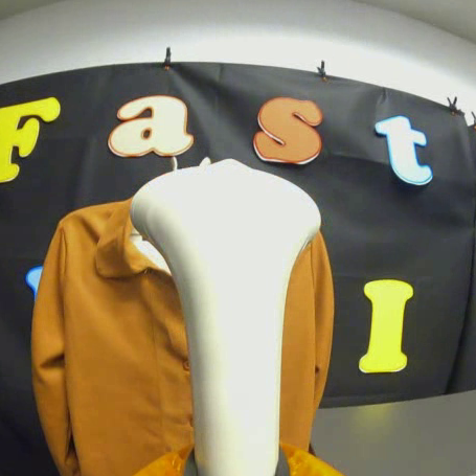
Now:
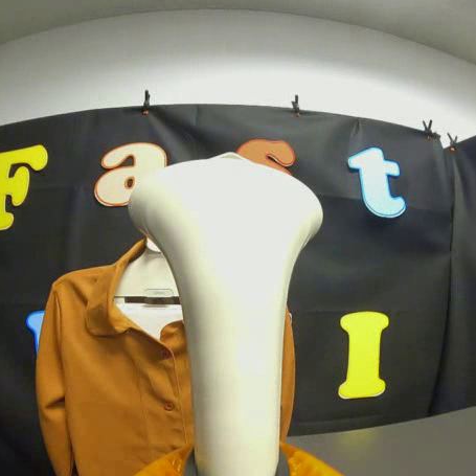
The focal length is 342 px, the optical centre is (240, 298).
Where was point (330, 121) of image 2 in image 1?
[356, 88]
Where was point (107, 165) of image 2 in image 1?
[123, 117]
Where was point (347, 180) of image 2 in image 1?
[375, 144]
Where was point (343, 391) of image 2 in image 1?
[364, 365]
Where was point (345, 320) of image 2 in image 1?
[369, 288]
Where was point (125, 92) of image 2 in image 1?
[145, 50]
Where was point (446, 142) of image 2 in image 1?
[470, 120]
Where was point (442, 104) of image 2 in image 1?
[465, 84]
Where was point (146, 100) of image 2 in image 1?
[168, 57]
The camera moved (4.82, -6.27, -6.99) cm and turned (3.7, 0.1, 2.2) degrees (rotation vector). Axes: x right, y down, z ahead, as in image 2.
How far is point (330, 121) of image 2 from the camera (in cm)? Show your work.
Same point in image 1: (356, 88)
Lens distortion: too large to triangulate
Estimated depth: about 100.3 cm
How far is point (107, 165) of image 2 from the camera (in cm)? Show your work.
Same point in image 1: (123, 117)
Lens distortion: too large to triangulate
Estimated depth: about 90.4 cm
